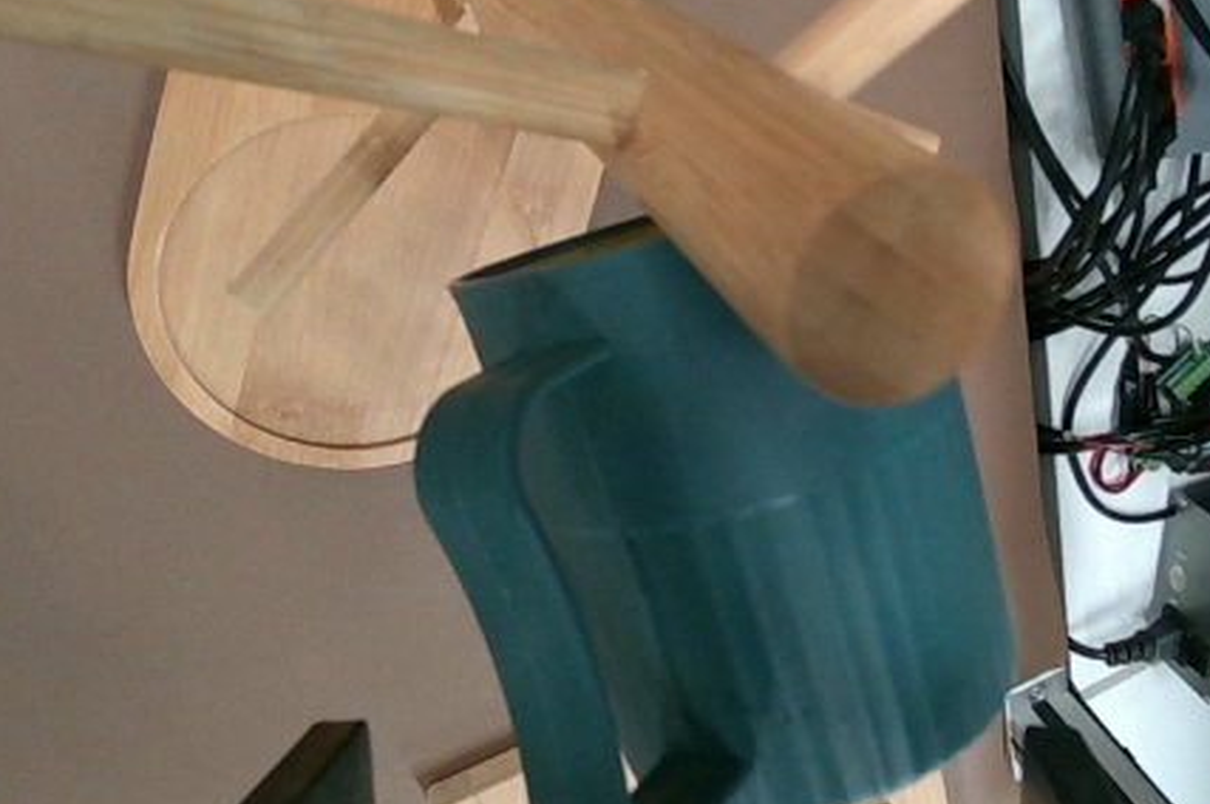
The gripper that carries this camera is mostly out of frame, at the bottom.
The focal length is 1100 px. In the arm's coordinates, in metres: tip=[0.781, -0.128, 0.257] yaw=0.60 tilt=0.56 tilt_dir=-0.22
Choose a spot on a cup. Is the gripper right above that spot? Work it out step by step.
Cup: at (726, 590)
Where the gripper would land: (692, 781)
Error right in the picture ≈ 0.010 m
Error up in the picture ≈ 0.027 m
Picture right, in the arm's axes = (cos(yaw), sin(yaw)) = (cos(0.60), sin(0.60)) = (0.825, 0.565)
Picture up, in the arm's axes = (-sin(yaw), cos(yaw)) = (-0.565, 0.825)
Move = error right * picture right + error up * picture up = 0.010 * (0.825, 0.565) + 0.027 * (-0.565, 0.825) = (-0.007, 0.028) m
New position = tip + move = (0.781, -0.128) + (-0.007, 0.028) = (0.774, -0.100) m
Distance to move = sqrt((-0.007)^2 + 0.028^2) = 0.029 m
Lined up (within 0.02 m)? 0.029 >= 0.02, so no
